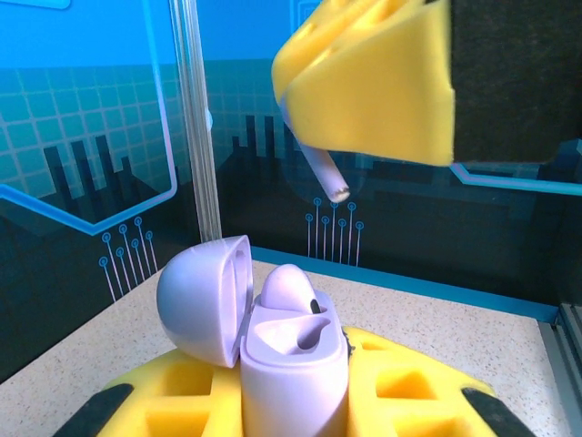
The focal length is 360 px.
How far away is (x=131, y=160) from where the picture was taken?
2.113ft

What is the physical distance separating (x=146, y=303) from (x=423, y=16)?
680 millimetres

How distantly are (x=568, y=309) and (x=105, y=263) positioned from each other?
80.8 centimetres

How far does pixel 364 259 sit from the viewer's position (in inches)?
29.34

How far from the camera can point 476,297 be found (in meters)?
0.65

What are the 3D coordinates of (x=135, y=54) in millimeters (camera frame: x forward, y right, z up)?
(619, -274, 289)

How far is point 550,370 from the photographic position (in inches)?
19.04

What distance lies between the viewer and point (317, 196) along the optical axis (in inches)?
28.88

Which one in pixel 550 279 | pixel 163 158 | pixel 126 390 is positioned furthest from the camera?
pixel 163 158

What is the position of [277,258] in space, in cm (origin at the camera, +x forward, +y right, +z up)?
(80.1, -3.0, -9.0)

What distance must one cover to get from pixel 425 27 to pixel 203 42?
740 millimetres

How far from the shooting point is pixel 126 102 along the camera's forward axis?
0.62 meters

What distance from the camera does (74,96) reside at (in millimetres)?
531

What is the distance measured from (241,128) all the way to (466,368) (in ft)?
1.93

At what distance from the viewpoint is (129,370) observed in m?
0.50

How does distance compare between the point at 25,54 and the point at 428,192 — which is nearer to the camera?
the point at 25,54

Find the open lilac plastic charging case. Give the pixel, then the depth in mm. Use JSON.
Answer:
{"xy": [293, 364], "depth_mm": 58}

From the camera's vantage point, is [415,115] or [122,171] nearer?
[415,115]
